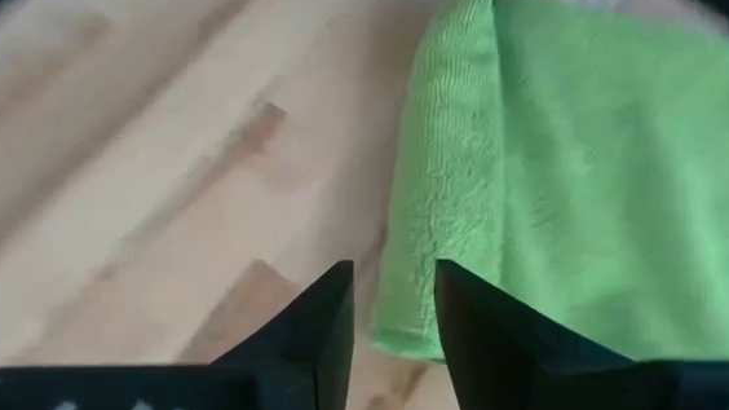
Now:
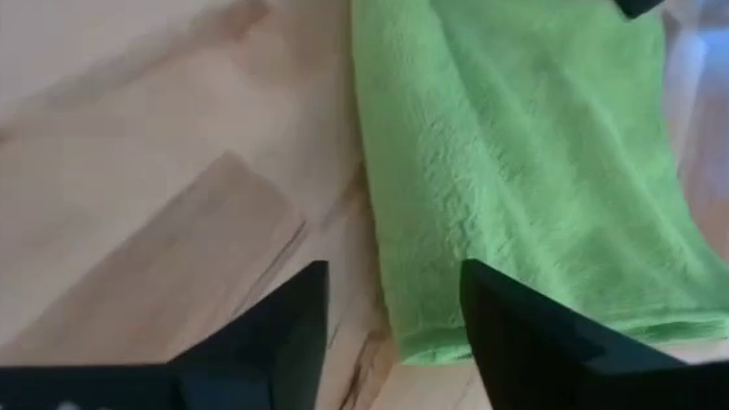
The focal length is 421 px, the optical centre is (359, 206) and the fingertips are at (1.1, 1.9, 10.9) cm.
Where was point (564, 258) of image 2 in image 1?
[573, 308]
